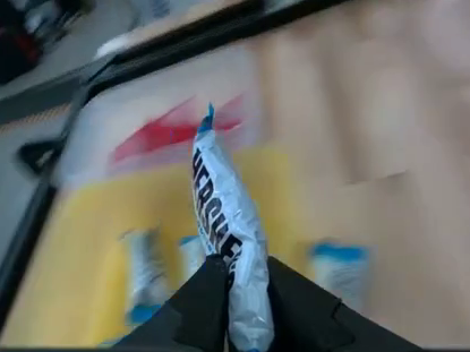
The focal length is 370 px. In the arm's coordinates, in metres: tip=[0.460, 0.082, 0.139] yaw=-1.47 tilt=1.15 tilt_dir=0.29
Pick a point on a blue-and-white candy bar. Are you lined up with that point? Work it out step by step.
Blue-and-white candy bar: pixel (229, 245)
Going straight down, the gripper lands at: (243, 271)
Error right in the image: about 0.001 m
Error up in the image: about 0.001 m
Image right, in the arm's axes = (cos(yaw), sin(yaw)) = (cos(-1.47), sin(-1.47)) = (0.101, -0.995)
Image up, in the arm's axes = (-sin(yaw), cos(yaw)) = (0.995, 0.101)
Move = error right * image right + error up * image up = 0.001 * (0.101, -0.995) + 0.001 * (0.995, 0.101) = (0.001, -0.001) m
Target = tip + move = (0.460, 0.082) + (0.001, -0.001) = (0.461, 0.081) m
Length of the move = sqrt(0.001^2 + (-0.001)^2) = 0.001 m
Lined up (within 0.02 m)? 0.001 < 0.02, so yes
